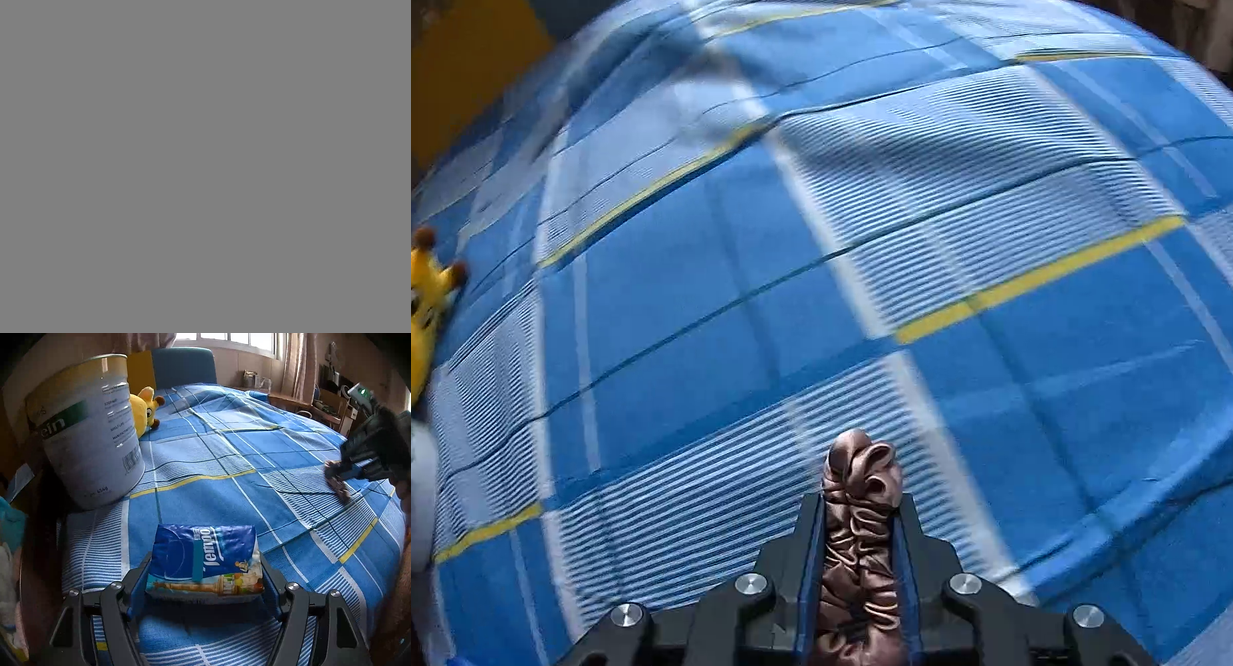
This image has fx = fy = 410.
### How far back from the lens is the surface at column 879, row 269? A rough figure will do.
161mm

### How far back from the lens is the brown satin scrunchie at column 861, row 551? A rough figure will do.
97mm

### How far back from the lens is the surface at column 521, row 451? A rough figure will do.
170mm

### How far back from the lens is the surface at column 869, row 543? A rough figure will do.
99mm

